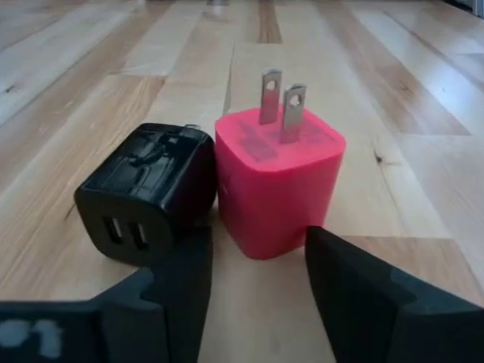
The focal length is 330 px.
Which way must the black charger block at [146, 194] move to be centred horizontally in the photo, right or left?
right
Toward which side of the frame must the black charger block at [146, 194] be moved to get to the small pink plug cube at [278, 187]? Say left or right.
right
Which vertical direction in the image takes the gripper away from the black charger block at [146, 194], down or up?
down
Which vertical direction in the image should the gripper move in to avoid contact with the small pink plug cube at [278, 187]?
down
